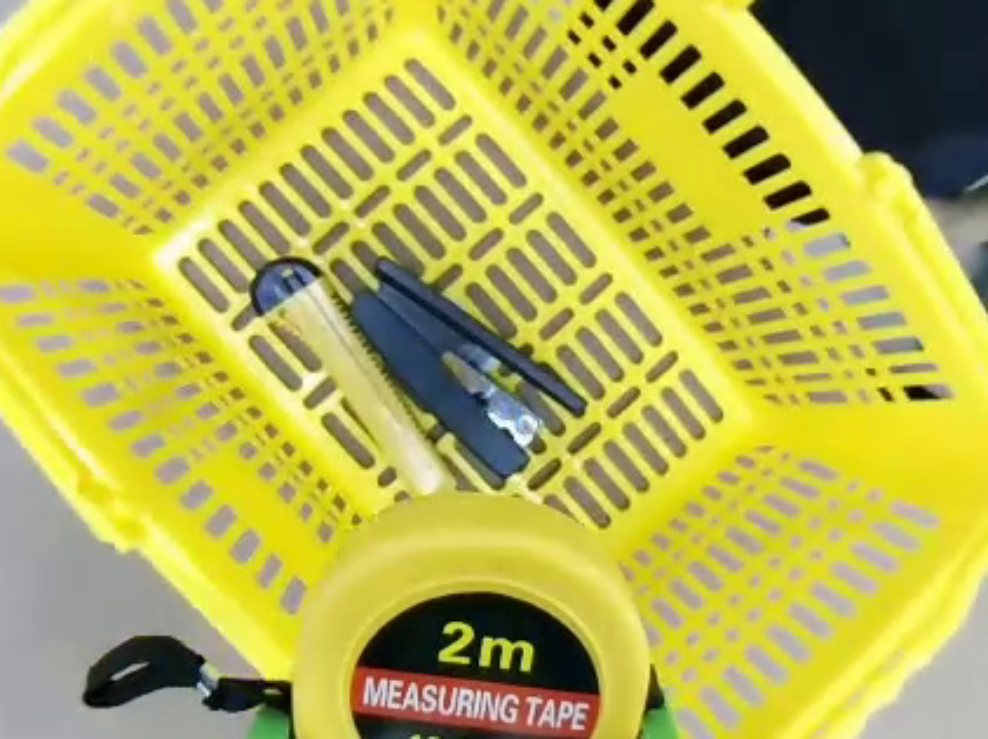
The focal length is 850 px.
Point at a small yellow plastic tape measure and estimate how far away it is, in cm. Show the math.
Position in the image: (470, 681)
Edges: (301, 639), (645, 685)
Size in pixels = sqrt((645 - 301)^2 + (685 - 639)^2) = 347 px
Physical size: about 5.1 cm
Depth = focal length * physical size / size in pixels = 850 * 5.1 / 347 = 12.5 cm
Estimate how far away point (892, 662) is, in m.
0.267
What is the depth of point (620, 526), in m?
0.438
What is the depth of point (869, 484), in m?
0.332
